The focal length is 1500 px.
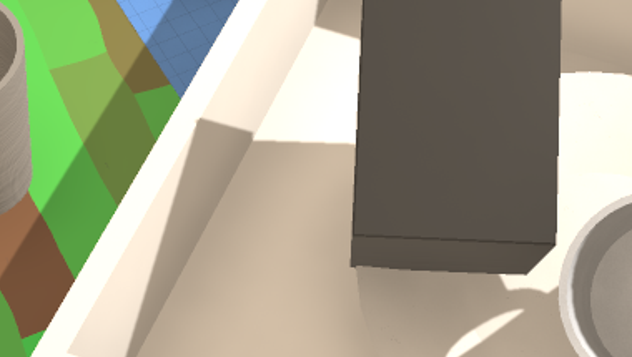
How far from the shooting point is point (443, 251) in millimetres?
590

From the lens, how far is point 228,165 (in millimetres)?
688

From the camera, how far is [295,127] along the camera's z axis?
717 mm

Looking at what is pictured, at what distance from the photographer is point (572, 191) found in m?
0.688

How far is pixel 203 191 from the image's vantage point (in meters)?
0.664

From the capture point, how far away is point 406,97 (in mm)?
571

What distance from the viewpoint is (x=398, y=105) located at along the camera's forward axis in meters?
0.571

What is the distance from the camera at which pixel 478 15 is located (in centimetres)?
57.7
